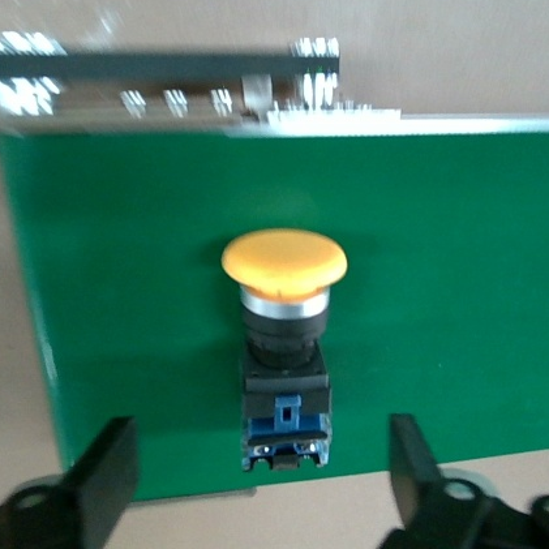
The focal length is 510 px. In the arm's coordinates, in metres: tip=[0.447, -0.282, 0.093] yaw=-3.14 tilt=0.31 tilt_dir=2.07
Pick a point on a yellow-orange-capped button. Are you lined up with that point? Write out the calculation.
Yellow-orange-capped button: at (284, 265)
Where the gripper would land: (262, 418)
Offset right in the image ≈ 0.010 m
Offset up in the image ≈ 0.053 m
Image right, in the arm's axes = (cos(yaw), sin(yaw)) = (cos(-3.14), sin(-3.14)) = (-1.000, -0.002)
Image up, in the arm's axes = (-sin(yaw), cos(yaw)) = (0.002, -1.000)
Move = offset right × image right + offset up × image up = 0.010 × (-1.000, -0.002) + 0.053 × (0.002, -1.000) = (-0.010, -0.053) m
Goal = tip + move = (0.447, -0.282) + (-0.010, -0.053) = (0.437, -0.335) m
Distance to move = √((-0.010)² + (-0.053)²) = 0.054 m
Lined up (within 0.02 m)? 0.054 ≥ 0.02, so no
